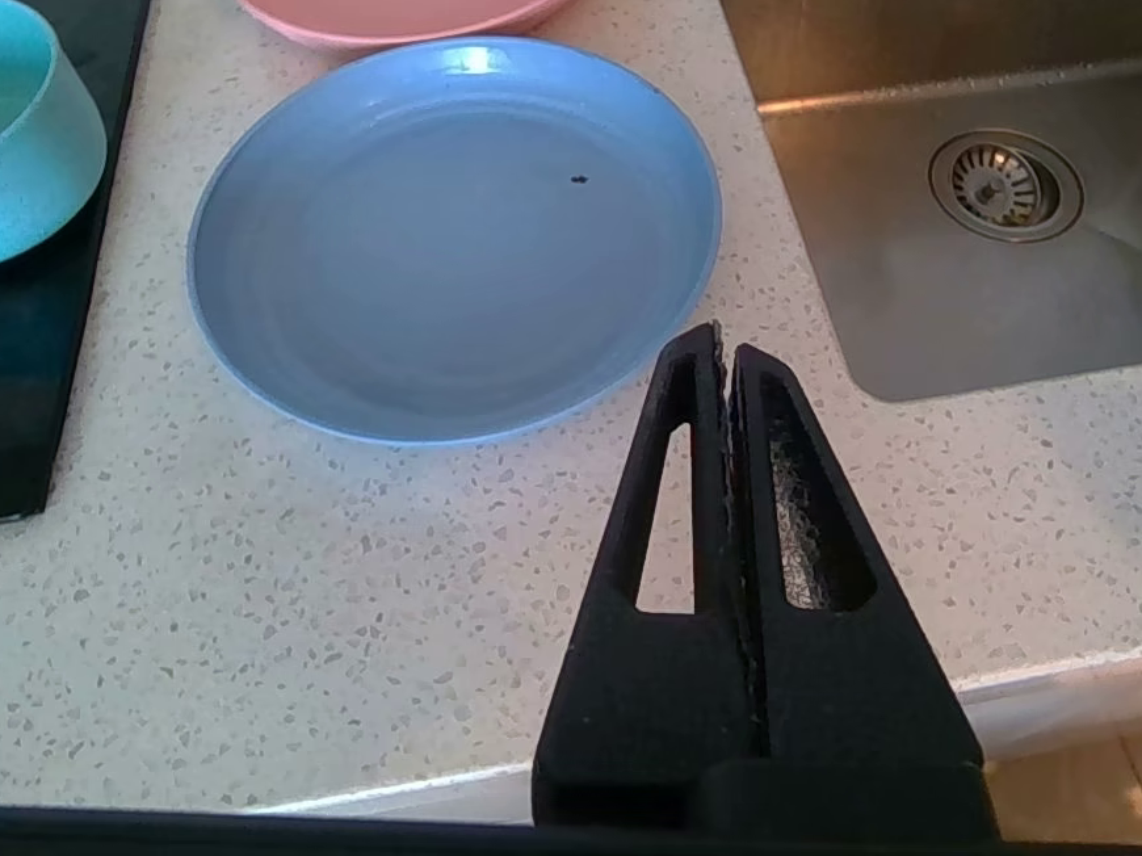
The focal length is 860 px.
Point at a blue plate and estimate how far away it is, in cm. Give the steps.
Pixel: (454, 240)
Edge pixels: (190, 240), (718, 240)
Apparent size = 718 - 190 = 528 px
Physical size ~ 19.7 cm
Distance from the camera = focal length * physical size / apparent size = 860 * 19.7 / 528 = 32.1 cm
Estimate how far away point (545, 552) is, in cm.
29.3
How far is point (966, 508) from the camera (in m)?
0.289
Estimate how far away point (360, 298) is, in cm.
33.4
